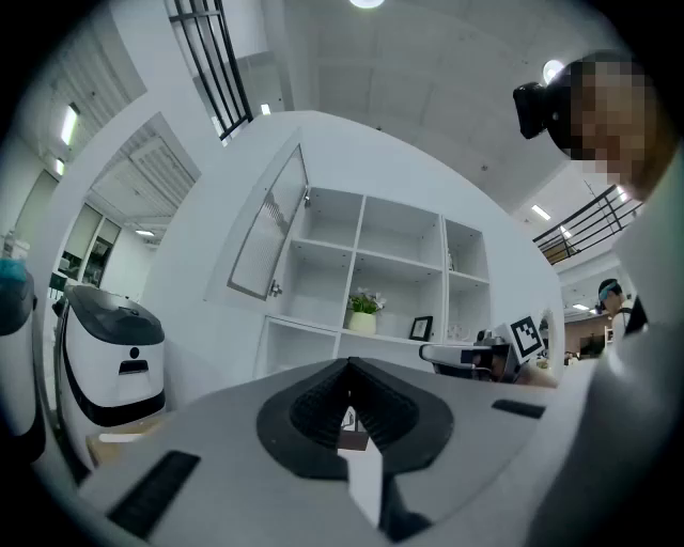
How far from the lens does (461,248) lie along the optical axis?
884mm

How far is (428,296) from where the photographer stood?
72.2 centimetres

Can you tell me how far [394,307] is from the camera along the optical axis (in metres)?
0.816

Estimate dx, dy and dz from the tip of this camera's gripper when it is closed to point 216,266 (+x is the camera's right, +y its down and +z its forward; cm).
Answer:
(-28.0, -7.1, 17.8)

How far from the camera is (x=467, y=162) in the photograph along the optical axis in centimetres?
270.5

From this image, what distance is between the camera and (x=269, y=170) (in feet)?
1.281

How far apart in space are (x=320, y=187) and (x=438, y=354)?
818mm

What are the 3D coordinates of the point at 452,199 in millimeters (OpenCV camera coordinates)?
(896, -635, 1129)

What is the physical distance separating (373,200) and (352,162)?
0.692 metres

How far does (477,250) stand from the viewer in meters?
0.748

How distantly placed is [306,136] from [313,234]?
1231 millimetres

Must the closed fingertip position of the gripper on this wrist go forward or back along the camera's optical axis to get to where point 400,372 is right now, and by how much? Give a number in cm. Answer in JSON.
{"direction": "back", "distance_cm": 2.2}

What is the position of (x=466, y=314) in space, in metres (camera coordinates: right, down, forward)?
(0.663, 0.217, 0.749)

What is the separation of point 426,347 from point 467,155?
4.467m

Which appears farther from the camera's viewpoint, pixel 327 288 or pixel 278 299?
pixel 327 288

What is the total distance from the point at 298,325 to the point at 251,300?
0.615ft

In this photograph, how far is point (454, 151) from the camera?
8.499ft

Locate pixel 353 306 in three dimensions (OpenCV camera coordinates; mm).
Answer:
(36, 140, 714)

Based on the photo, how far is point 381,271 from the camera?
78.8 centimetres

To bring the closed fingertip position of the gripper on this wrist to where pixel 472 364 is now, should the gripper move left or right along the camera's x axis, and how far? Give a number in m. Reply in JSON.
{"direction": "right", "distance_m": 0.171}

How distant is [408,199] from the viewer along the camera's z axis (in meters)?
1.082

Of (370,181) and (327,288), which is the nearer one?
(327,288)

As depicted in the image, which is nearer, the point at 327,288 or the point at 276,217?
the point at 276,217

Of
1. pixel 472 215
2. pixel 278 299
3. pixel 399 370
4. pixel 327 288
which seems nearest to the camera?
pixel 399 370

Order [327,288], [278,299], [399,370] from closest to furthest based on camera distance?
[399,370], [278,299], [327,288]

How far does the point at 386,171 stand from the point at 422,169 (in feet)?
1.264

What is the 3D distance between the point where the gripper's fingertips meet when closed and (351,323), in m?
0.576
